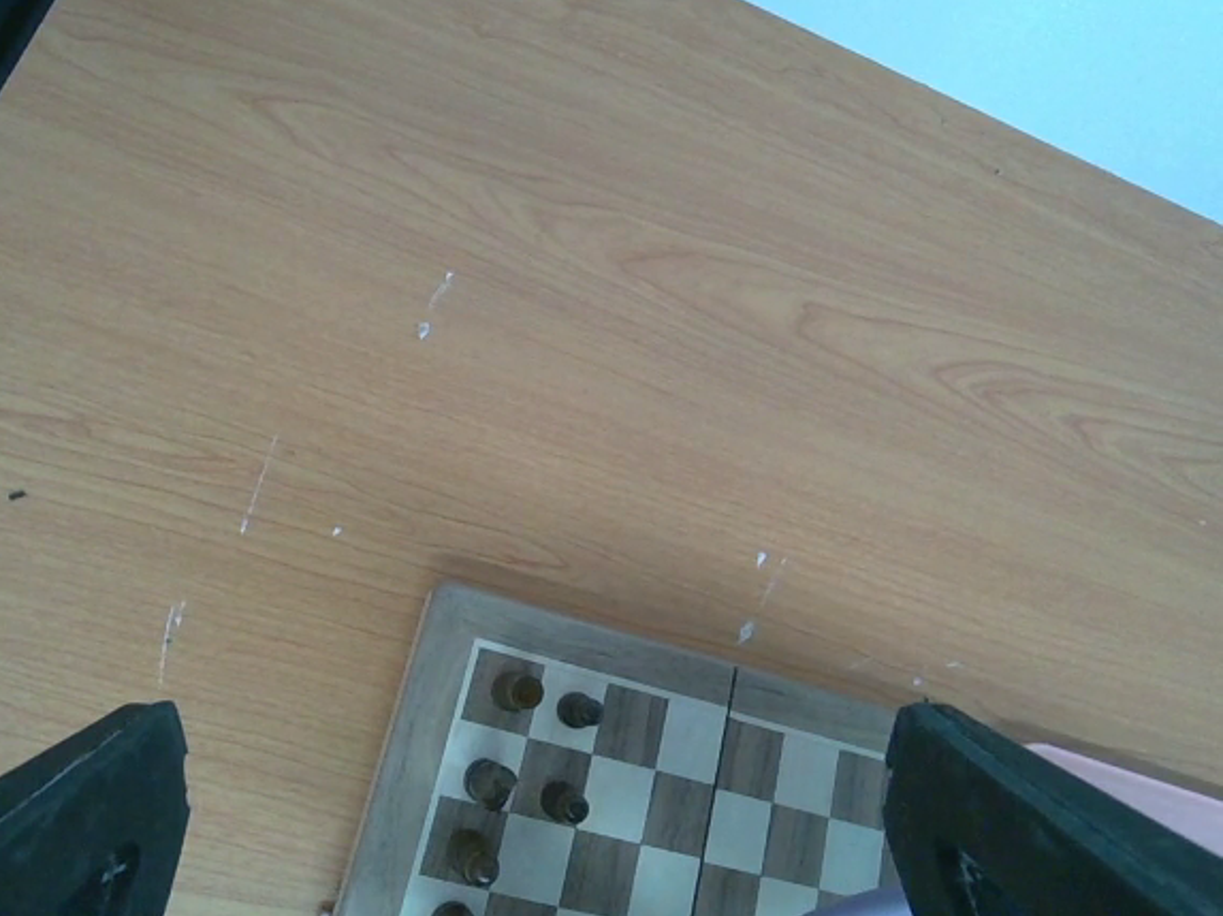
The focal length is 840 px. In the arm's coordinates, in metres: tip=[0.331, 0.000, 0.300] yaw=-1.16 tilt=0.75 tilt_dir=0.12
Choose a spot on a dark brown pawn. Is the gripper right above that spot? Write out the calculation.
Dark brown pawn: at (519, 690)
Spot straight below the gripper: (365, 707)
Offset right in the image ≈ 0.056 m
Offset up in the image ≈ 0.008 m
Image right, in the arm's axes = (cos(yaw), sin(yaw)) = (cos(-1.16), sin(-1.16)) = (0.399, -0.917)
Image up, in the arm's axes = (-sin(yaw), cos(yaw)) = (0.917, 0.399)
Move = offset right × image right + offset up × image up = 0.056 × (0.399, -0.917) + 0.008 × (0.917, 0.399) = (0.030, -0.048) m
New position = tip + move = (0.331, 0.000) + (0.030, -0.048) = (0.361, -0.048) m
Distance to move = √(0.030² + (-0.048)²) = 0.057 m
Lined up (within 0.02 m)? 0.057 ≥ 0.02, so no
